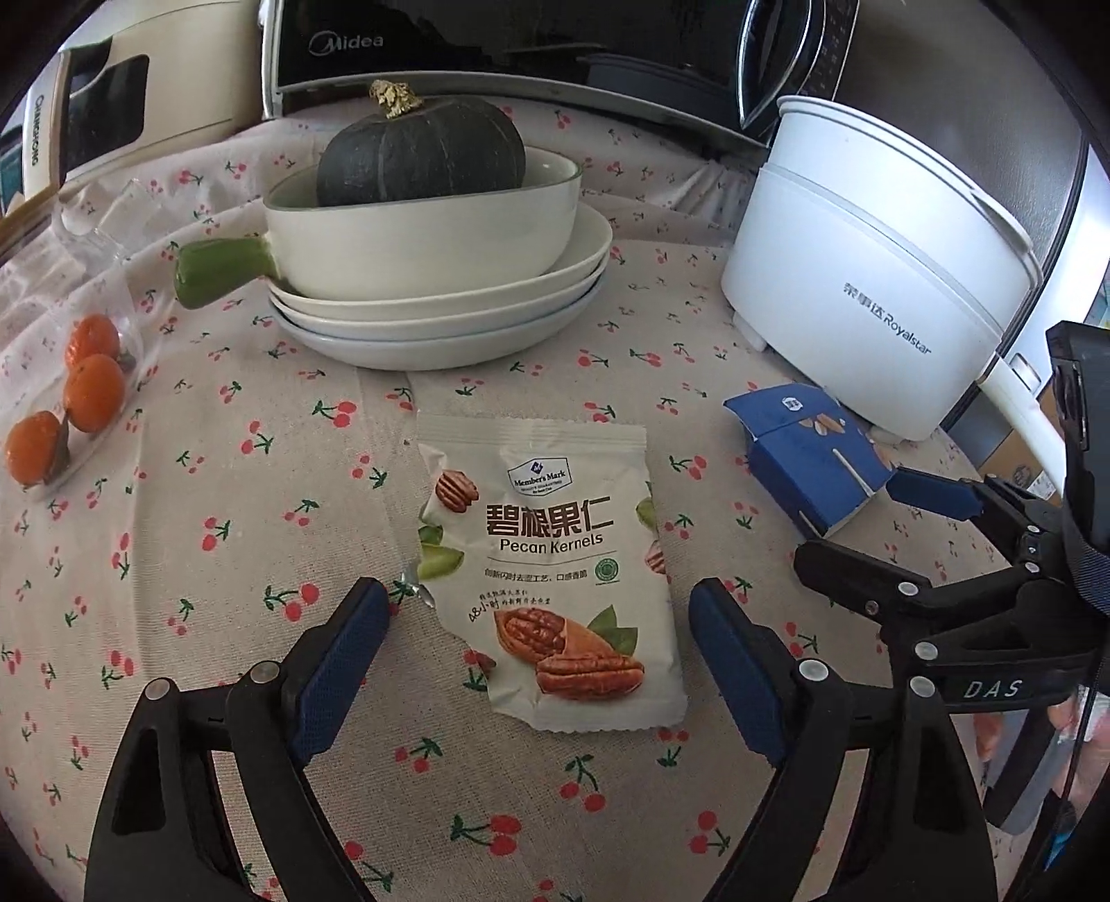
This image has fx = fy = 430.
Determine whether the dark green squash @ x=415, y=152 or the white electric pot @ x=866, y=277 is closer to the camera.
the dark green squash
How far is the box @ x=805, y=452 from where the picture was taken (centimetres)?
~15.3 cm
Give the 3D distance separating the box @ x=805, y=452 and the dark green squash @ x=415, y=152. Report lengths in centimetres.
~19.6 cm
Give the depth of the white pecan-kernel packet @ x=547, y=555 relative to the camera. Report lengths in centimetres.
~12.3 cm
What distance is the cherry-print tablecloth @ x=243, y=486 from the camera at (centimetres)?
~12.3 cm
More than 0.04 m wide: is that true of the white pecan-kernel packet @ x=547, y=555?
yes
